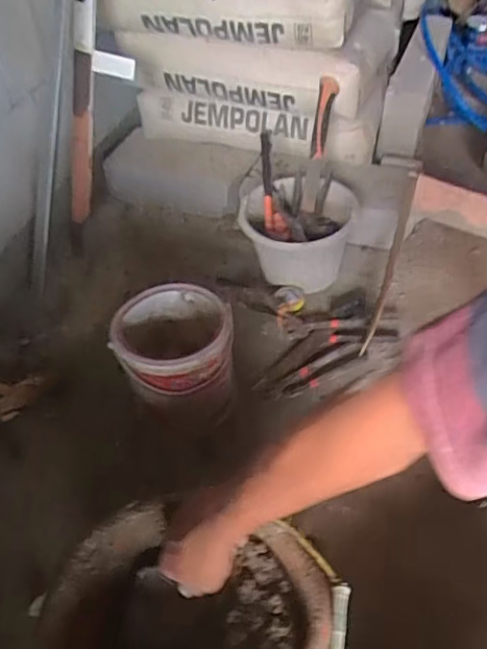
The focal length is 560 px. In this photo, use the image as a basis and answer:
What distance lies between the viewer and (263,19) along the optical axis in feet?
3.601

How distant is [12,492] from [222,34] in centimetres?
91.7

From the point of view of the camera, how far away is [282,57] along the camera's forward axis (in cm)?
114.1

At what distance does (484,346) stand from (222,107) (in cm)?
110.4

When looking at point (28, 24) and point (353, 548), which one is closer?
point (353, 548)

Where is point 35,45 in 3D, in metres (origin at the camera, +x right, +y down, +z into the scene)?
(-0.369, -0.496, 1.118)

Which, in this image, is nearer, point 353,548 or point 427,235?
point 353,548

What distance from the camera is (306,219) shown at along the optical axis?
43.46 inches

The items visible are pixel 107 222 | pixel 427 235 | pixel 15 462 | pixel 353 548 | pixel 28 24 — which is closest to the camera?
pixel 353 548

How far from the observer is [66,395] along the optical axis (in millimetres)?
995

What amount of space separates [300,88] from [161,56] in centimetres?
29.9

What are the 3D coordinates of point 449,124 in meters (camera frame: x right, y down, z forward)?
(0.550, -0.527, 1.507)

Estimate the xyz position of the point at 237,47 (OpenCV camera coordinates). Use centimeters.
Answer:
(-0.5, -53.7, 117.3)

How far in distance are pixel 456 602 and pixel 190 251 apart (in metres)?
0.874

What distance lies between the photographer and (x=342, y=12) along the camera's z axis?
1.059 meters

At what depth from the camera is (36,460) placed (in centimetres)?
92.9

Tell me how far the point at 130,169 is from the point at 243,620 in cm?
106.9

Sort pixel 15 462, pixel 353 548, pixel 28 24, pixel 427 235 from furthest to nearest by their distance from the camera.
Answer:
pixel 427 235 > pixel 28 24 > pixel 15 462 > pixel 353 548

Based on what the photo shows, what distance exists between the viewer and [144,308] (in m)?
0.947

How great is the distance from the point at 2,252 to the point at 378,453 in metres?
0.916

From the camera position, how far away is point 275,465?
0.444 m

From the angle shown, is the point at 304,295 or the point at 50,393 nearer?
the point at 50,393

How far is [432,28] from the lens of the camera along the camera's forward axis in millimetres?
1443
